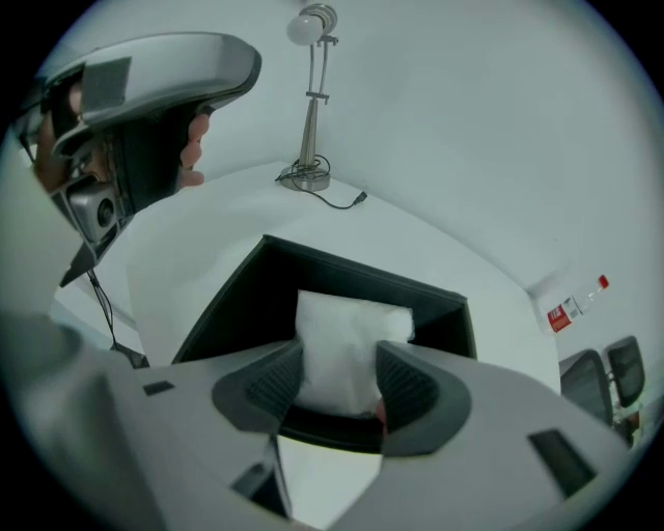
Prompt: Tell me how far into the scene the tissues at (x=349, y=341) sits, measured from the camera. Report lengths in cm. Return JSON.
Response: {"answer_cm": 10.2}

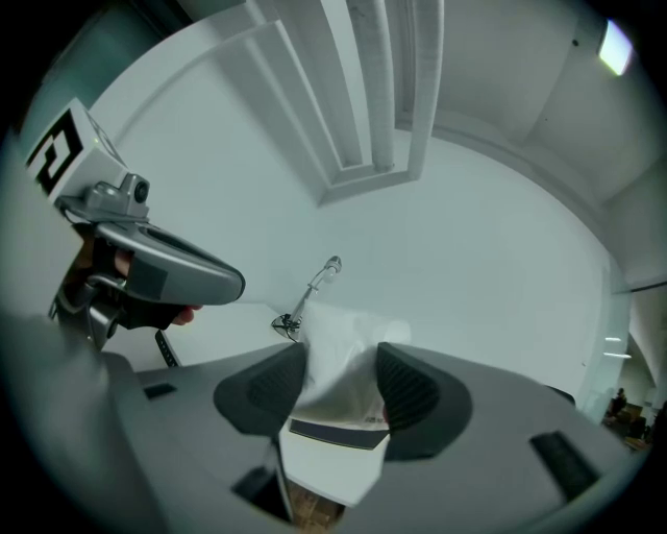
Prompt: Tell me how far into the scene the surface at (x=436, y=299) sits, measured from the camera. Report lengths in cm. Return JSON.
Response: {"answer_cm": 67.4}

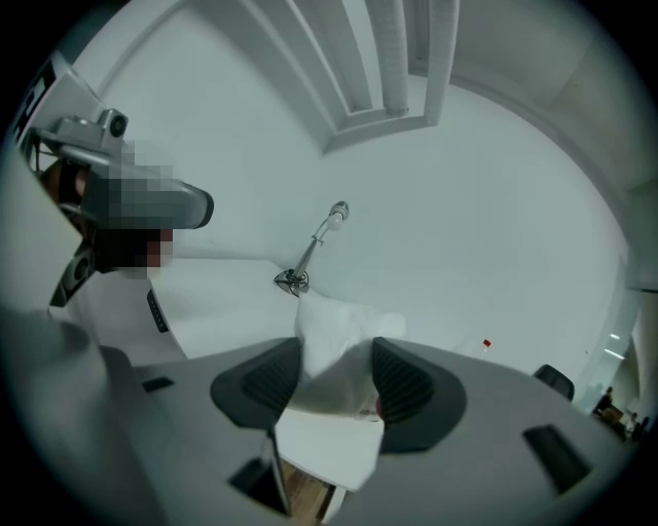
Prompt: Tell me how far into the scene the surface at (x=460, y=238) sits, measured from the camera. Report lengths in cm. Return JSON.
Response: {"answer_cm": 55.8}

